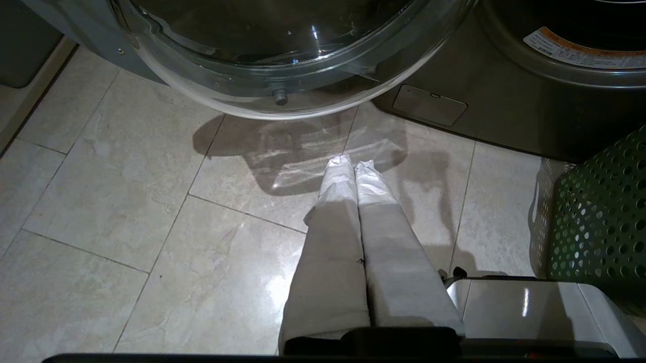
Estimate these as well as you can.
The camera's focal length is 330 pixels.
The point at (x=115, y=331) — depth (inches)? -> around 29.6 in
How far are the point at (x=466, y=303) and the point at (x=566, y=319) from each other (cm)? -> around 16.4 cm
